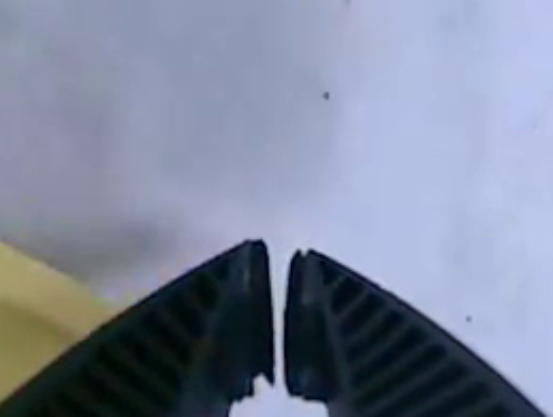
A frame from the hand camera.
Prompt: Where along the depth axis is the spot at pixel column 396, row 174, counting from the camera?
Response: 14 centimetres

Prompt: Estimate the camera's range to the spot at pixel column 127, row 105.
Response: 14 centimetres

Prompt: Which one's further back, the spot at pixel column 146, row 375 or the spot at pixel column 176, row 227?
Response: the spot at pixel column 176, row 227

Prompt: What depth would a depth sensor at the camera report for the spot at pixel column 349, row 385?
Response: 10 centimetres

Prompt: Tell me how far into the scene the spot at pixel column 120, row 103 sits, measured from the camera.
Response: 14 centimetres

Prompt: Can you tell how far the spot at pixel column 233, row 326 is from the camera?
Response: 12 centimetres

Prompt: Measure the spot at pixel column 176, row 227 to the spot at pixel column 396, row 174, straight line.
Response: 3 centimetres

